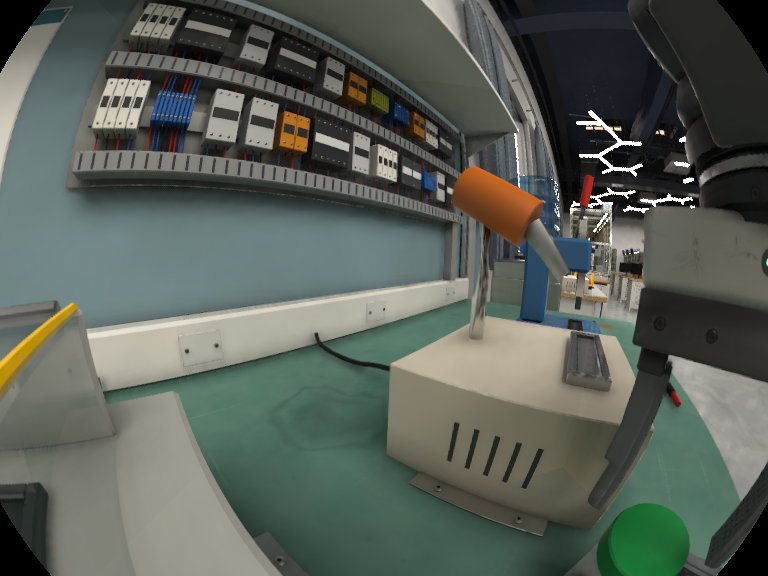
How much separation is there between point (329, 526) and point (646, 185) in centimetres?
1028.3

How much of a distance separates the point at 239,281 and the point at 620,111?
820.5 cm

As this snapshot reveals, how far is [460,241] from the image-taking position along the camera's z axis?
40.87 inches

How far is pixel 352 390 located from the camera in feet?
1.12

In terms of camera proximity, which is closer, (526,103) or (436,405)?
(436,405)

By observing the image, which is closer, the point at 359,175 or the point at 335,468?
the point at 335,468

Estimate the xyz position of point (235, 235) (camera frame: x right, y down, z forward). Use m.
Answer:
(-0.247, -0.087, 0.388)

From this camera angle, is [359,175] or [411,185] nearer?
[359,175]

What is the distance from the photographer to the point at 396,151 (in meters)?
0.66

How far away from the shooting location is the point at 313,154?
0.42 metres

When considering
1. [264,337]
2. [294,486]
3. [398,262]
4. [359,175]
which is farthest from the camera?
[398,262]

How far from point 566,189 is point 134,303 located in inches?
567.82

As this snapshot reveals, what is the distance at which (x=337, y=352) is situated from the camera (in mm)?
479

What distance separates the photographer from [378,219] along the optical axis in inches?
25.74

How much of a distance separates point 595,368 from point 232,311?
1.559ft

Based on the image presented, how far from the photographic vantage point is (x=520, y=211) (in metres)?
0.20

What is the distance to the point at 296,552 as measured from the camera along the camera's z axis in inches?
4.12

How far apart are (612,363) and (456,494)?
0.595 ft

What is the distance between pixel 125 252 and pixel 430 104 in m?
0.91

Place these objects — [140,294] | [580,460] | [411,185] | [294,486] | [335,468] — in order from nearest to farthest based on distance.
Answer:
1. [580,460]
2. [294,486]
3. [335,468]
4. [140,294]
5. [411,185]

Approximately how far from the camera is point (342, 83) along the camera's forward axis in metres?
0.44

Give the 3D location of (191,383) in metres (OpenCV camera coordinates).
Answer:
(-0.282, 0.140, 0.299)

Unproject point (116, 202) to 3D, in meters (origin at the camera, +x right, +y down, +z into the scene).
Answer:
(-0.379, -0.121, 0.224)
